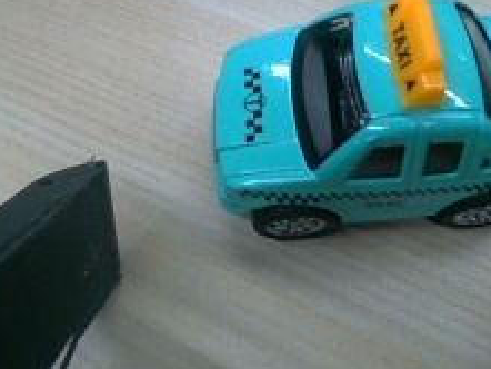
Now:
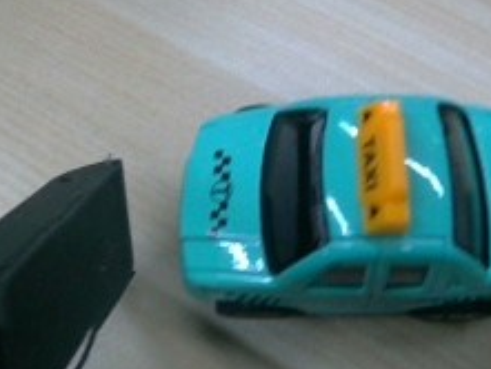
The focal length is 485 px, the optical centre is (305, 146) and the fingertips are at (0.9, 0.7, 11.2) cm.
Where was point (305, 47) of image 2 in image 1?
out of view
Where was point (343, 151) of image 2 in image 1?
[373, 43]
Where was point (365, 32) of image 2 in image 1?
out of view
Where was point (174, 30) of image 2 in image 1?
out of view
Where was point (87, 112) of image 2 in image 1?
[106, 66]
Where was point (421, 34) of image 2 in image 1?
out of view
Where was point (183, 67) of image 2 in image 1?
[197, 22]
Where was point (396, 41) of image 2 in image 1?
out of view
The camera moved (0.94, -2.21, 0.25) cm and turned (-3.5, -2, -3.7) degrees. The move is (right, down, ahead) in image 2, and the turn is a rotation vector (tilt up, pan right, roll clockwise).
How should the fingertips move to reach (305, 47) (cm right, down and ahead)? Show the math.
In image 1: out of view, so can't triangulate
Estimated depth: about 12.5 cm
Right of the camera = (x - centre x) * depth / focal length = (305 - 305) * 12.5 / 485 = 0.0 cm
Down from the camera = (y - centre y) * depth / focal length = (47 - 146) * 12.5 / 485 = -2.6 cm
Offset = (right, down, depth) - fingertips = (0.0, -2.6, 12.5) - (0.9, 0.7, 11.2) = (-0.9, -3.3, 1.3) cm
Would the fingertips close on that exact spot? no
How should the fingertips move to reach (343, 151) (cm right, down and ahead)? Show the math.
In image 1: (373, 43)
Lens distortion: small
Without the rotation = (373, 43) rotated by (3.5, 2, 3.7) degrees = (399, 16)
Parallax in y = 16 - 151 = -135 px
Pixels from centre = 16 - 146 = -130 px
Depth = (focal length * move down - pixels from centre * move ahead) / parallax = (485 * (-2.21) - (-130) * 0.25) / (-135) = (-1071.85 - (-32.5)) / (-135) = -1039.35 / (-135) = 7.7 cm
Right of the camera = (x - centre x) * depth / focal length = (343 - 305) * 7.7 / 485 = 0.6 cm
Down from the camera = (y - centre y) * depth / focal length = (151 - 146) * 7.7 / 485 = 0.1 cm
Offset = (right, down, depth) - fingertips = (0.6, 0.1, 7.7) - (0.9, 0.7, 11.2) = (-0.3, -0.6, -3.5) cm
Would the fingertips close on that exact spot? maybe
